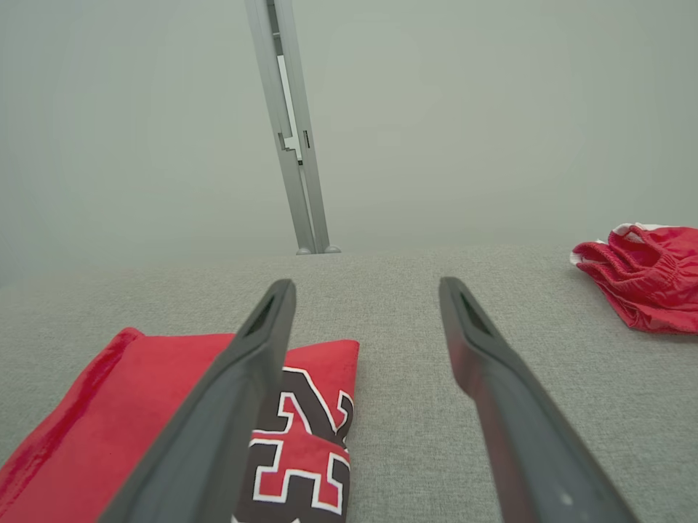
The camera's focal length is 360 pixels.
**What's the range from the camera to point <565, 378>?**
As far as I can tell, point <565, 378> is 258 mm from the camera.

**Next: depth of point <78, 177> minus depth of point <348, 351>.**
The difference in camera distance, point <78, 177> minus point <348, 351>, is 566 mm.

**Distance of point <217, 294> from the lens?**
Point <217, 294> appears at a camera distance of 429 mm.

